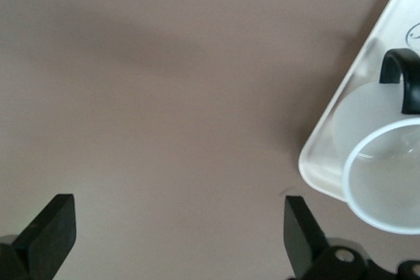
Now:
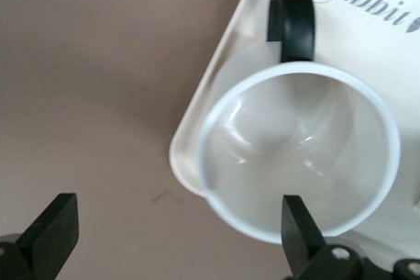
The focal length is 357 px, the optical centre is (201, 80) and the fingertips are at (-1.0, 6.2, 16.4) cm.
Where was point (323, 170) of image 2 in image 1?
out of view
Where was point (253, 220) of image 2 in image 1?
[381, 217]
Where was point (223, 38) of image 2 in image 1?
[344, 80]
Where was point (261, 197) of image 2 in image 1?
[381, 198]
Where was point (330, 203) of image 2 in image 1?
out of view
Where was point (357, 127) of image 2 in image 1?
out of view
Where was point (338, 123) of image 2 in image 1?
out of view
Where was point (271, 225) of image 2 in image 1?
[393, 220]
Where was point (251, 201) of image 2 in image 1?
[375, 202]
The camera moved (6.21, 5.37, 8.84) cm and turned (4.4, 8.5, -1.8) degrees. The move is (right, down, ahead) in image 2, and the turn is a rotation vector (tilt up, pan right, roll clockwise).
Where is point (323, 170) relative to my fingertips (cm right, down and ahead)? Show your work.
In image 1: out of view, so can't triangulate
Depth ≈ 21.8 cm
Right of the camera = (x - centre x) × depth / focal length = (323 - 201) × 21.8 / 357 = 7.4 cm
Down from the camera = (y - centre y) × depth / focal length = (170 - 80) × 21.8 / 357 = 5.5 cm
Offset = (right, down, depth) - fingertips = (7.4, 5.5, 21.8) - (-1.0, 6.2, 16.4) = (8.4, -0.7, 5.4) cm
Between the fingers? no
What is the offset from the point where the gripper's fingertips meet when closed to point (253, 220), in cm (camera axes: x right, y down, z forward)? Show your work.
In image 1: (381, 217)
Lens distortion: small
With the camera's turn undone = (381, 217) rotated by (-4.4, -8.5, 1.8) degrees = (319, 245)
Parallax in x = 319 - 253 = 66 px
Pixels from centre = 319 - 201 = 118 px
Depth = (focal length × move right - pixels from centre × move ahead) / parallax = (357 × 6.21 - 118 × 8.84) / 66 = (2216.97 - 1043.12) / 66 = 1173.85 / 66 = 17.8 cm
Right of the camera = (x - centre x) × depth / focal length = (253 - 201) × 17.8 / 357 = 2.6 cm
Down from the camera = (y - centre y) × depth / focal length = (220 - 80) × 17.8 / 357 = 7.0 cm
Offset = (right, down, depth) - fingertips = (2.6, 7.0, 17.8) - (-1.0, 6.2, 16.4) = (3.6, 0.8, 1.4) cm
Between the fingers? maybe
